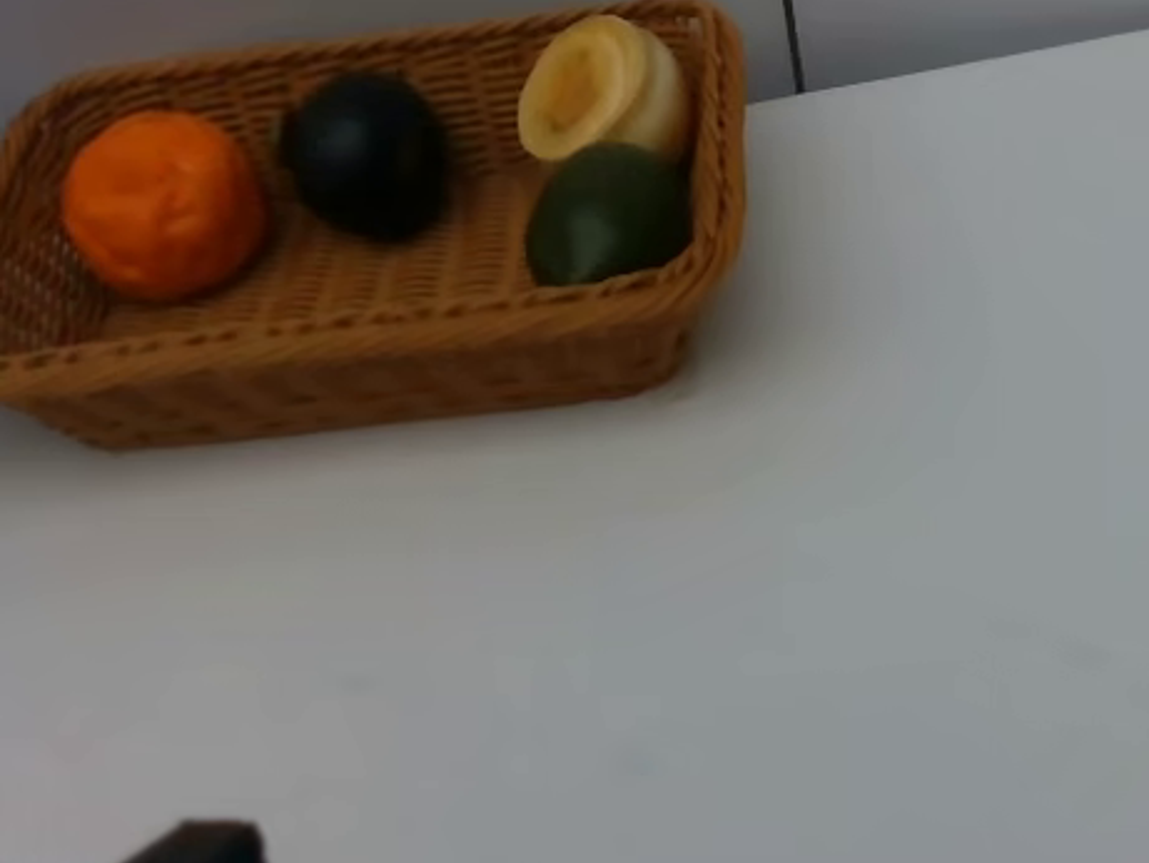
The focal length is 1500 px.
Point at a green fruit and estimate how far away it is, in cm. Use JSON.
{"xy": [611, 215], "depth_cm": 52.0}
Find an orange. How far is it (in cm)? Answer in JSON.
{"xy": [163, 203], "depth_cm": 57.5}
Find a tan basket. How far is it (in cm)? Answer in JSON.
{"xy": [345, 332], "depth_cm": 49.3}
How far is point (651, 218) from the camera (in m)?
0.525
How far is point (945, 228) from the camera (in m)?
0.593
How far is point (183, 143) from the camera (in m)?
0.584
